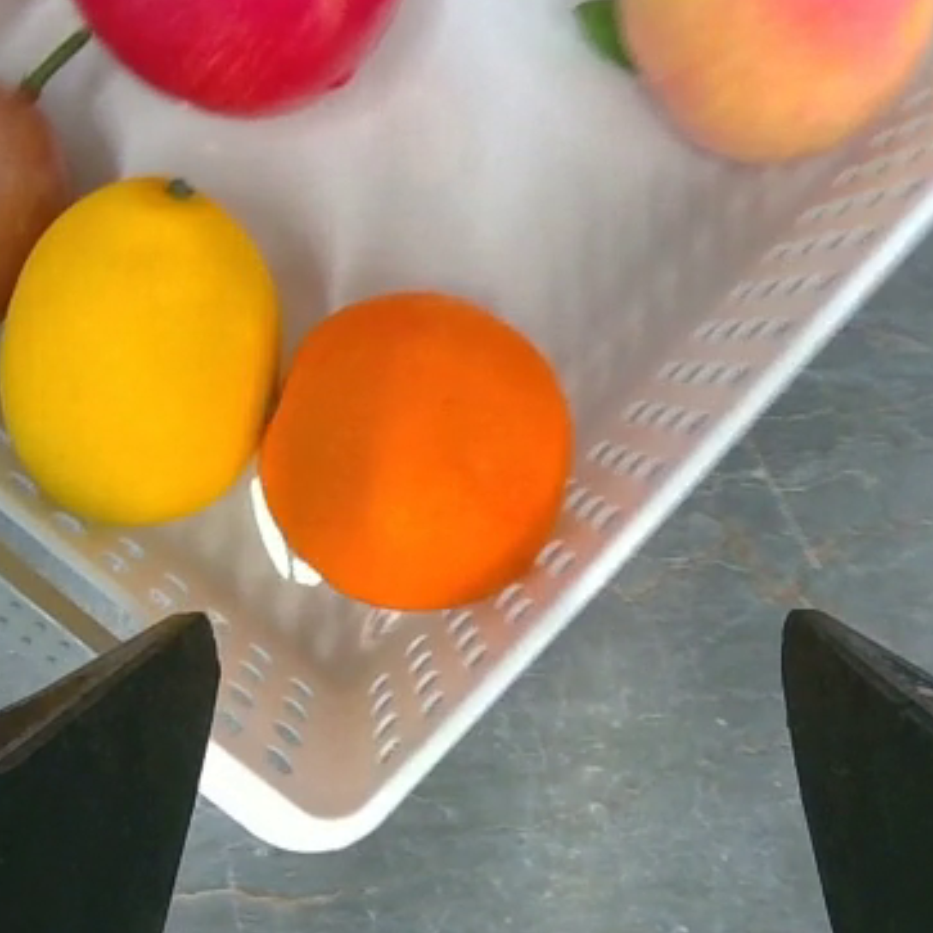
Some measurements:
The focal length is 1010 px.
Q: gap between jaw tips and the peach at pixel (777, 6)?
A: 16.4cm
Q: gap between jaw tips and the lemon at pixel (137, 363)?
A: 11.2cm
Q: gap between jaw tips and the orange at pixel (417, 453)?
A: 7.5cm
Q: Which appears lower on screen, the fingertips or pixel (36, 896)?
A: pixel (36, 896)
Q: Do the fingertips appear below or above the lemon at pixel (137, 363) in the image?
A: below
